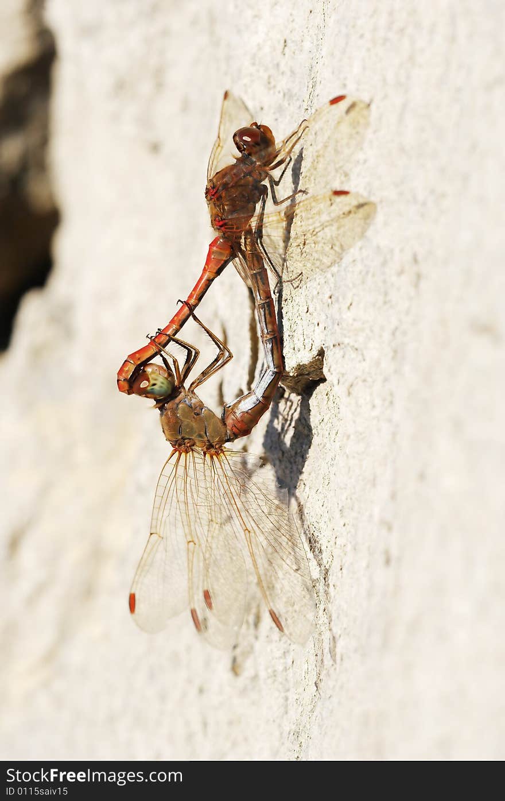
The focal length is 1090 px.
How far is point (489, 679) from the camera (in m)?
0.10
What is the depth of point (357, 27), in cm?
13.3
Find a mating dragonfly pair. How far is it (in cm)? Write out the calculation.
Location: (202, 468)
Edges: (198, 629), (326, 104)
Size in the image = √((326 - 198)² + (629 - 104)²) = 540 px
Real size ≈ 7.7 cm
Distance from the camera = focal length · real size / size in the image = 1090 · 7.7 / 540 = 15.5 cm
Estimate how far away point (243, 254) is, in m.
0.15
